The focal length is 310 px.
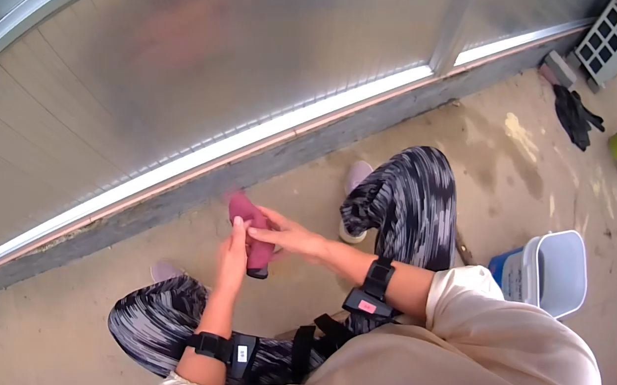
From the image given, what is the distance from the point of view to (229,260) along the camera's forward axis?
0.439 metres

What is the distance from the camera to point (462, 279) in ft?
1.234

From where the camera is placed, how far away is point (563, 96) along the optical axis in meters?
1.018

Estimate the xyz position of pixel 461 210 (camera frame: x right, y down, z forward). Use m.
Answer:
(0.504, 0.067, 0.916)

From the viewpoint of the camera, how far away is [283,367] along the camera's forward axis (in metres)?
0.446

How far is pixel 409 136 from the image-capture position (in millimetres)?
994

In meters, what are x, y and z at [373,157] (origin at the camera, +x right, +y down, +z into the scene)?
(0.210, -0.111, 0.966)

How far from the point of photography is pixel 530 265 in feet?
2.051

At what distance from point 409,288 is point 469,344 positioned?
0.164m

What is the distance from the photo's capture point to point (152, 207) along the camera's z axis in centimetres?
73.9

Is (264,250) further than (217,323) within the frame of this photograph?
Yes

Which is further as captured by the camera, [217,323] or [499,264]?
[499,264]

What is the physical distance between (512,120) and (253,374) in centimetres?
123.3

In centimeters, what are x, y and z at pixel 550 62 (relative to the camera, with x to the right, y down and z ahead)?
(124.1, -60.7, 106.8)

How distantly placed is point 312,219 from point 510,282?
62.7cm

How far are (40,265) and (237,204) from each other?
84.2 cm

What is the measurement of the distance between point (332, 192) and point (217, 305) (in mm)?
568

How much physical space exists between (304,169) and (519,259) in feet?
2.303

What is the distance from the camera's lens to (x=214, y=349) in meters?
0.362

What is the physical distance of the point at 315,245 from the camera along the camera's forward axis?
17.91 inches

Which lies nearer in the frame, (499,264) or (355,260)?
(355,260)
